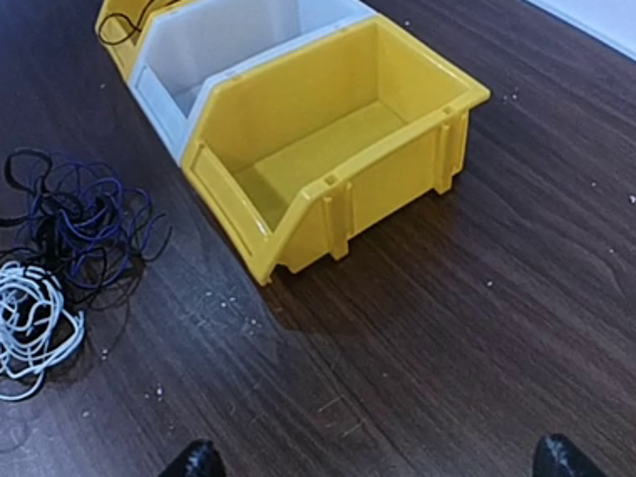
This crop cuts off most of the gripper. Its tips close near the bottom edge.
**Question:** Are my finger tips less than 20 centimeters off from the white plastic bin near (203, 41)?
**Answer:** no

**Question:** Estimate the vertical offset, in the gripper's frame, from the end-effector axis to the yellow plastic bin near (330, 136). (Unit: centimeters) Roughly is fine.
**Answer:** Move 7 centimeters down.

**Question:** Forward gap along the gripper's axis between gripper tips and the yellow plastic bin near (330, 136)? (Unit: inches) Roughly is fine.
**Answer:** Roughly 14 inches ahead of the tips.

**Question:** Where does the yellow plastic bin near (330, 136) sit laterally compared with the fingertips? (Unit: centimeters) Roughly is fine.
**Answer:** It's 3 centimeters left.

